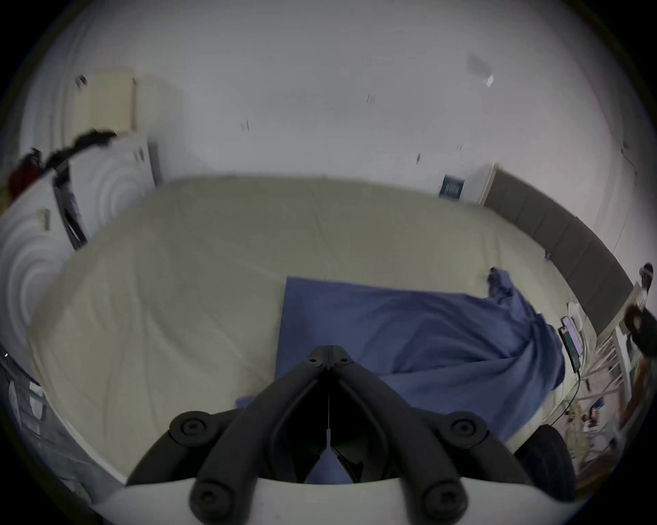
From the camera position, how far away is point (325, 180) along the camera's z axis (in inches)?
36.12

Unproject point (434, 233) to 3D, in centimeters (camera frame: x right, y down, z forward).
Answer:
(34.2, -9.5, 56.8)

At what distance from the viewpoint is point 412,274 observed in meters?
0.393

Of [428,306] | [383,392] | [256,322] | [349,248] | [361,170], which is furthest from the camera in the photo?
[361,170]

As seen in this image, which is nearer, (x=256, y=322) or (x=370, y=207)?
(x=256, y=322)

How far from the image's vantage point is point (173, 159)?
2.712 feet

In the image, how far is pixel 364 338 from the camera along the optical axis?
10.43 inches

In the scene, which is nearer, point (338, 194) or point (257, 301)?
point (257, 301)

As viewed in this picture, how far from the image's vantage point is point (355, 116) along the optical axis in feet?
2.668

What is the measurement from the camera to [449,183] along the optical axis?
105.2 cm

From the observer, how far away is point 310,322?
0.905 feet

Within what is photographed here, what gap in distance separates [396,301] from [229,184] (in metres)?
0.843

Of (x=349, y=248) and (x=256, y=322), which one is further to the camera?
(x=349, y=248)

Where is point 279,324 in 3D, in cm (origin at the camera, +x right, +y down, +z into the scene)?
(-7.2, 9.0, 27.2)

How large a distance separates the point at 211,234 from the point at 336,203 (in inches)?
16.75

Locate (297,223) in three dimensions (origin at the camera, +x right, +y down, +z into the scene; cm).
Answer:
(-8.3, -10.6, 51.0)

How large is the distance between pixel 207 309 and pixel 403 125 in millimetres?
1175

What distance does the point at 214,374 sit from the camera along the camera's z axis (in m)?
0.198

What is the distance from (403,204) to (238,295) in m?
0.717

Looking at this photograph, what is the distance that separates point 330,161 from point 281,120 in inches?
13.73

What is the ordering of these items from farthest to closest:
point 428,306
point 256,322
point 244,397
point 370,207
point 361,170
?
point 361,170, point 370,207, point 428,306, point 256,322, point 244,397

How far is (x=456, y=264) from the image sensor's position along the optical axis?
0.445 meters

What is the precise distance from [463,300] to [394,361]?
215 mm
